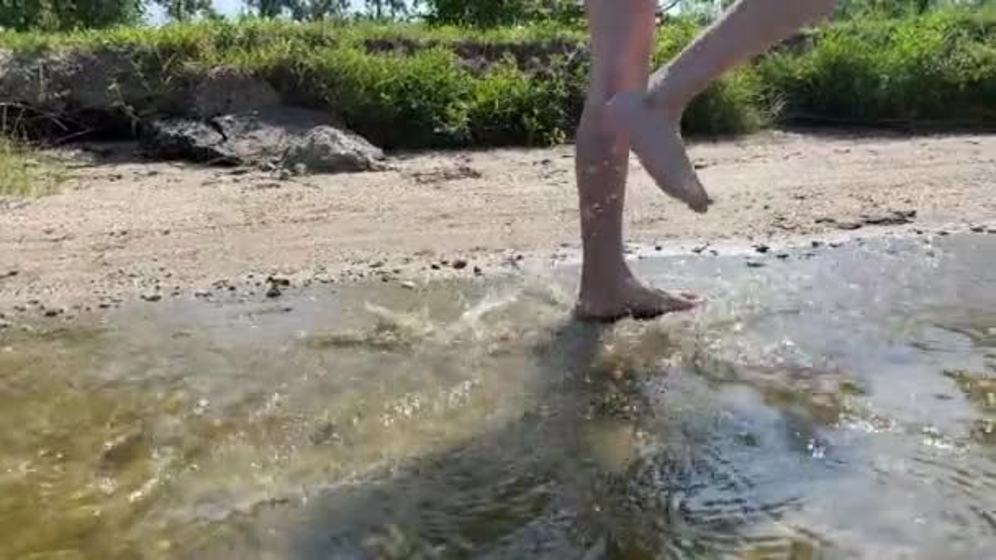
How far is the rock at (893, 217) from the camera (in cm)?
443.4
